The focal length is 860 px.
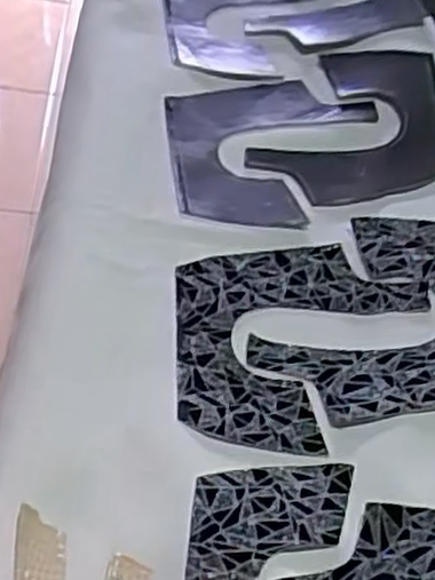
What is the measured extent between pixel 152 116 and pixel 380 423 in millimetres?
340

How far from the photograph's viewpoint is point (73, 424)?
554 millimetres

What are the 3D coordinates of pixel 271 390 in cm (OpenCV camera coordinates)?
(3.7, 6.8, 57.2)

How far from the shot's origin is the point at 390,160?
28.63 inches

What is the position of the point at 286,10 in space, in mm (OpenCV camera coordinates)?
(69, -270, 880)

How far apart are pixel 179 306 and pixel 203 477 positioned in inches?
5.74

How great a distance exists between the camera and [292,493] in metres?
0.51

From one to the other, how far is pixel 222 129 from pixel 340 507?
371 mm

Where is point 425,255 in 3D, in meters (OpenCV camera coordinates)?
(0.157, -0.025, 0.650)

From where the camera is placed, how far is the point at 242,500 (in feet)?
1.65

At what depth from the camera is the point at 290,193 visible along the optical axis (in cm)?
71.2

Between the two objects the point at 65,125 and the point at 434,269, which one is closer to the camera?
the point at 434,269

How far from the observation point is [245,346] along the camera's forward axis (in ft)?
1.95

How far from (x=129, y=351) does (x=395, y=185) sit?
10.47 inches

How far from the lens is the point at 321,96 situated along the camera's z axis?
798mm

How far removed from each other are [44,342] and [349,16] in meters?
0.46

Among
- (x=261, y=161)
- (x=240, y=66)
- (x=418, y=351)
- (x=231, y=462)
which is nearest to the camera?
(x=231, y=462)

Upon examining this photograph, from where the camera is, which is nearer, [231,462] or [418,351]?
[231,462]

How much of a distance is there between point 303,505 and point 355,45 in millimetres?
482

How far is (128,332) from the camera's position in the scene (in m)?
0.60

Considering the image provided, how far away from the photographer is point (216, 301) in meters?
0.62

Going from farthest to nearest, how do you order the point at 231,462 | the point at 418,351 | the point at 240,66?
the point at 240,66, the point at 418,351, the point at 231,462

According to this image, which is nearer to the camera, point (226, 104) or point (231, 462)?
point (231, 462)
